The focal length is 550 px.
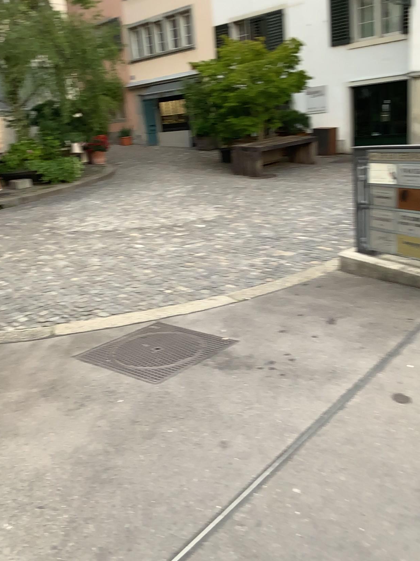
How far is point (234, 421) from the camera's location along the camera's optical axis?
8.91 ft

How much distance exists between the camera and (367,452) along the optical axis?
7.76 feet

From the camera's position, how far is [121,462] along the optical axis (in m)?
2.44

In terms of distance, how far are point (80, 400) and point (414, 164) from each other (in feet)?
10.6

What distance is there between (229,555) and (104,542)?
457 mm

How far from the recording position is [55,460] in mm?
2500

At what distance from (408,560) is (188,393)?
152cm

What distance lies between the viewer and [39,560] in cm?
191

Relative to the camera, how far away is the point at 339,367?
10.6 feet

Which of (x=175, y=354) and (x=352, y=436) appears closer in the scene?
(x=352, y=436)

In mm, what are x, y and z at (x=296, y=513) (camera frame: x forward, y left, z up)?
(2037, -320, -863)

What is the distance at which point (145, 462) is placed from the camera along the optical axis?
2.42m

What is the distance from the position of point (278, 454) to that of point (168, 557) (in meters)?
0.71

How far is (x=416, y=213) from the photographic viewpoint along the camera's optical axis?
449 cm

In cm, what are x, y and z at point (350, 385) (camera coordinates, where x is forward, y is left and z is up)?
(298, -76, -57)

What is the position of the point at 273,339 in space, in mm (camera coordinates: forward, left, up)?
(3787, -438, -408)

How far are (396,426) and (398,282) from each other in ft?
7.94

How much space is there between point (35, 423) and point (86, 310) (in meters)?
1.99

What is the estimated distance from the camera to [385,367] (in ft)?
10.3
